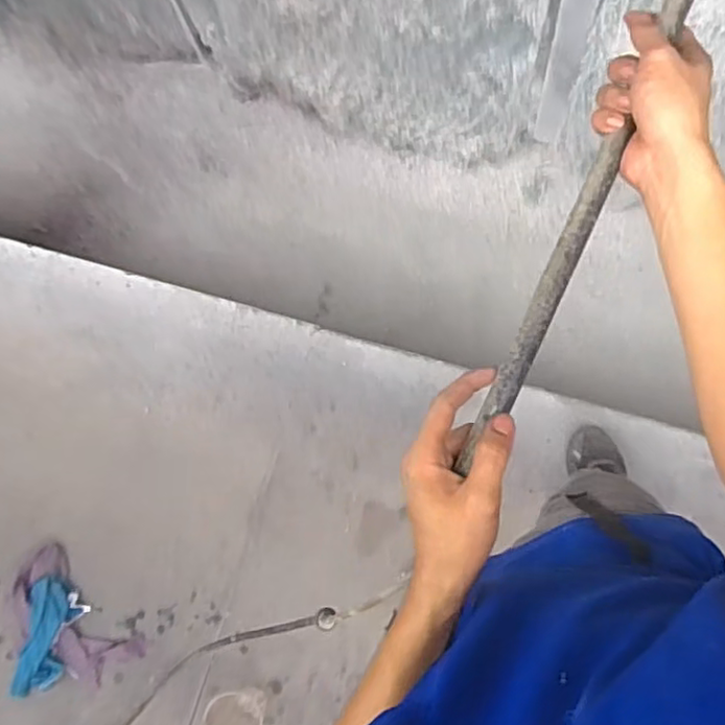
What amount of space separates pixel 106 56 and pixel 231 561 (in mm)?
1909

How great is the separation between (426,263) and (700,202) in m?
1.960

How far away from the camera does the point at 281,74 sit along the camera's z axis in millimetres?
2270

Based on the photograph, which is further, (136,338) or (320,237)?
(320,237)

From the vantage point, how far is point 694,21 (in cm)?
151.2

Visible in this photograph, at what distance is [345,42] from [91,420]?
1284 millimetres

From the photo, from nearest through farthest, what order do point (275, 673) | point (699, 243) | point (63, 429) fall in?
point (699, 243), point (275, 673), point (63, 429)

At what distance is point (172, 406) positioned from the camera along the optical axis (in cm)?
168.7

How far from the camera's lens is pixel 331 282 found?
239.4 centimetres

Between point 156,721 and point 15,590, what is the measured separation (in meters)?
0.445

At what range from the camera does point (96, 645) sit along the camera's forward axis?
1581mm

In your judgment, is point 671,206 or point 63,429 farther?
point 63,429

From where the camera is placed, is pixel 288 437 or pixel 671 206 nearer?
pixel 671 206

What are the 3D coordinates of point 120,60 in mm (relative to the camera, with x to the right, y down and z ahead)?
(-832, -1049, 2587)

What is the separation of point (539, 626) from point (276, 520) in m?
1.256

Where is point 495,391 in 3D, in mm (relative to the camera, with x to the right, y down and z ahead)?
(97, 22, 485)

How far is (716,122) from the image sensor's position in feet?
5.802

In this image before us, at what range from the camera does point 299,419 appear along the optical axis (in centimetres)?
163.9

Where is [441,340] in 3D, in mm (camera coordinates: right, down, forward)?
(284, -71, 2400)

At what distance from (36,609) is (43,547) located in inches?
5.31

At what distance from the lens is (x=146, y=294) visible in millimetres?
1739

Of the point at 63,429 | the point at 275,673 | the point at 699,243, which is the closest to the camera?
the point at 699,243

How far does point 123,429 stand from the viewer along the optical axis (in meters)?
1.681
